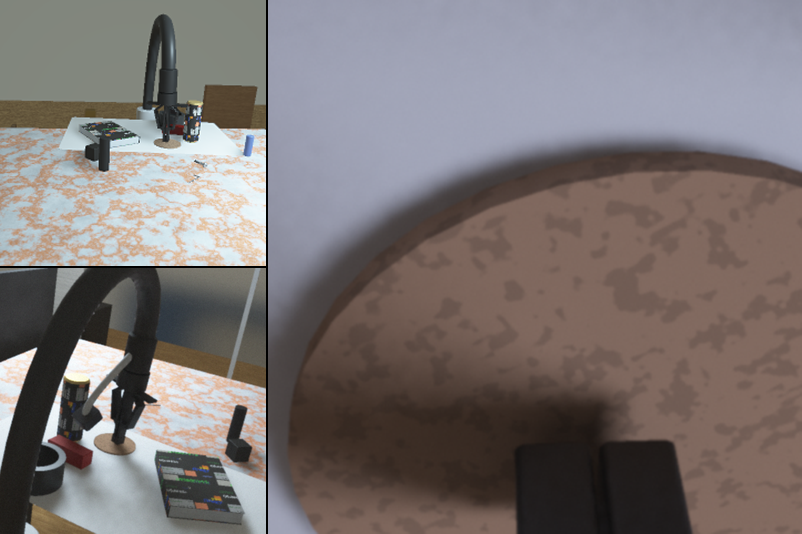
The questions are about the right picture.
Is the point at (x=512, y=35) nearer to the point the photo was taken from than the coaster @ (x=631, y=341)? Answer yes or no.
yes

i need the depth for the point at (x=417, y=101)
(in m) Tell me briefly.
Looking through the camera, the point at (x=417, y=101) is about 0.089 m away.

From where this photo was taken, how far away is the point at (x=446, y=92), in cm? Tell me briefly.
Along the camera's viewing axis, the point at (x=446, y=92) is 8.9 cm out.

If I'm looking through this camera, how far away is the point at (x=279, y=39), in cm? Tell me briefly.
The range from the camera to the point at (x=279, y=39) is 8.4 cm.

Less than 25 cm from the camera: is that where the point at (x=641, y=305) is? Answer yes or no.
yes

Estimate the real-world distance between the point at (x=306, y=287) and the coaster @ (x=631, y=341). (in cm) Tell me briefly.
The vector from the point at (x=306, y=287) to the coaster @ (x=631, y=341) has a length of 3.8 cm.

